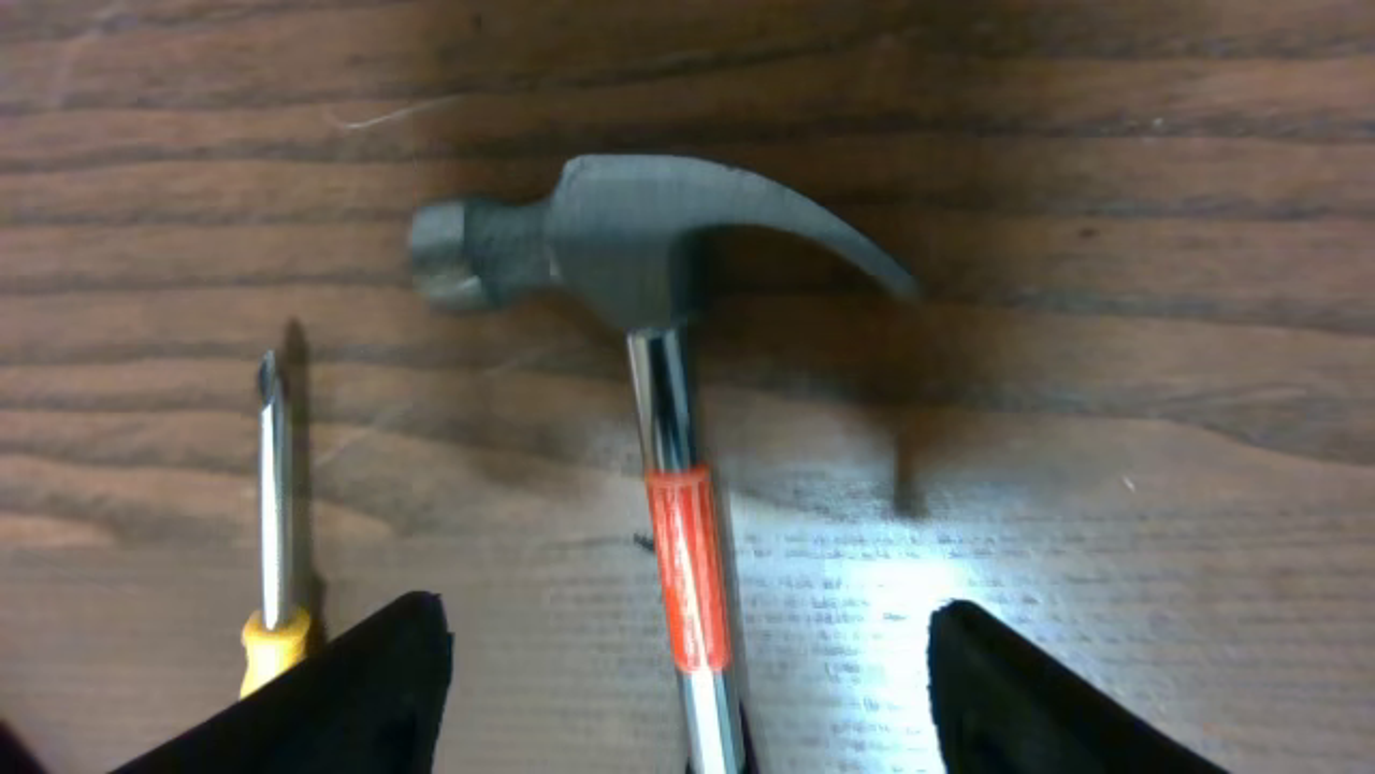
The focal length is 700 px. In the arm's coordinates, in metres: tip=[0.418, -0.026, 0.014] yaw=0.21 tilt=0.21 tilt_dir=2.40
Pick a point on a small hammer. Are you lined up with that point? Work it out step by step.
Small hammer: pixel (598, 244)
Where the gripper would land: (694, 592)
Error right in the image ~ -0.012 m
Error up in the image ~ 0.052 m
Image right, in the arm's axes = (cos(yaw), sin(yaw)) = (cos(0.21), sin(0.21)) = (0.978, 0.208)
Image up, in the arm's axes = (-sin(yaw), cos(yaw)) = (-0.208, 0.978)
Move = error right * image right + error up * image up = -0.012 * (0.978, 0.208) + 0.052 * (-0.208, 0.978) = (-0.023, 0.048) m
Target = tip + move = (0.418, -0.026) + (-0.023, 0.048) = (0.395, 0.022) m
Length of the move = sqrt((-0.023)**2 + 0.048**2) = 0.053 m
Lined up (within 0.02 m)? 0.053 >= 0.02, so no
